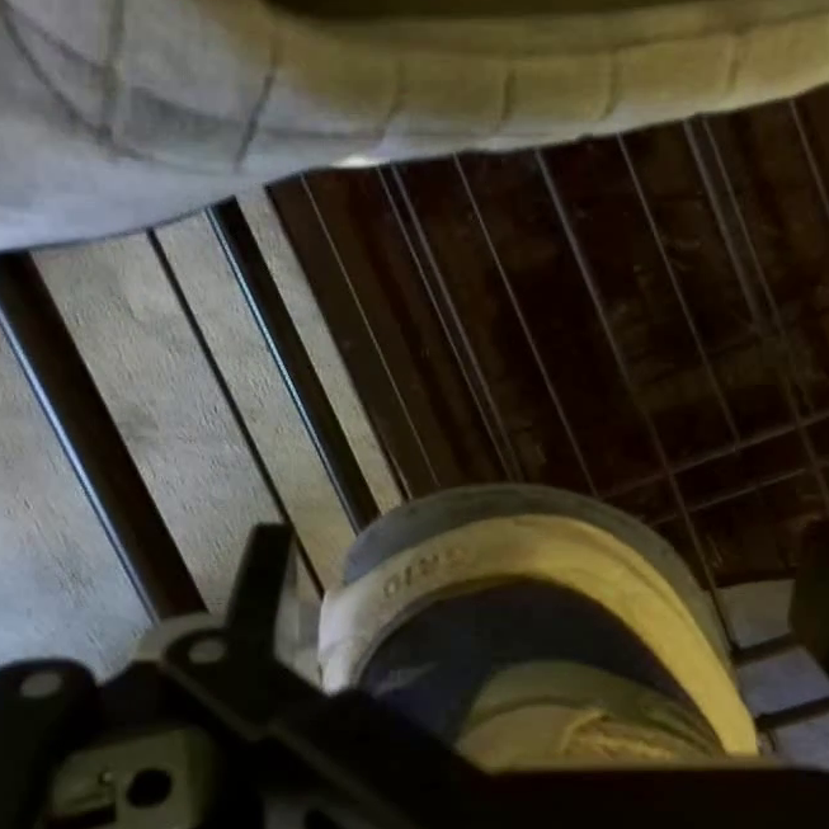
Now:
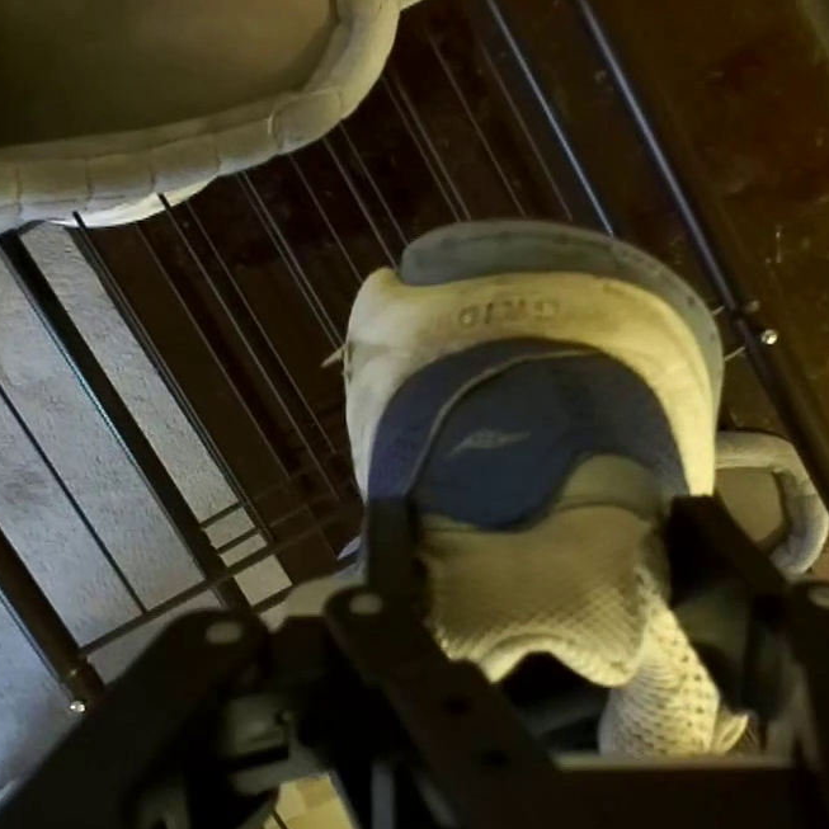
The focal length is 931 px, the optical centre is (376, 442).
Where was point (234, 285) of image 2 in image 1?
[450, 253]
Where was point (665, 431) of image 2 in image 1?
moved
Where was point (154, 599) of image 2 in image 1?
hidden
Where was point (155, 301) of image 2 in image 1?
[350, 263]
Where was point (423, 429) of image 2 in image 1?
moved
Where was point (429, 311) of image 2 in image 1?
moved
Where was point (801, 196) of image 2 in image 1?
out of view
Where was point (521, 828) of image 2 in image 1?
on the gripper
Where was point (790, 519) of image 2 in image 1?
out of view
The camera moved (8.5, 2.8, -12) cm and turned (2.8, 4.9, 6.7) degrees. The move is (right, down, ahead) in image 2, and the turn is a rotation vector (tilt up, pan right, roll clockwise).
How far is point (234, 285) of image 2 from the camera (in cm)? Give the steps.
In image 1: (450, 253)
Lens distortion: small
Without the rotation = (450, 253) rotated by (-2.8, -4.9, -6.7) degrees = (350, 298)
Parallax in x = 350 - 234 = 116 px
Pixels from centre = 350 - 376 = -26 px
Depth = (focal length * move right - pixels from centre * move ahead) / parallax = (931 * 8.5 - (-26) * (-12)) / 116 = (7913.5 - 312) / 116 = 7601.5 / 116 = 65.5 cm
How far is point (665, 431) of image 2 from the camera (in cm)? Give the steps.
In image 1: it moved, so can't triangulate
Depth by eye ≈ 17.8 cm
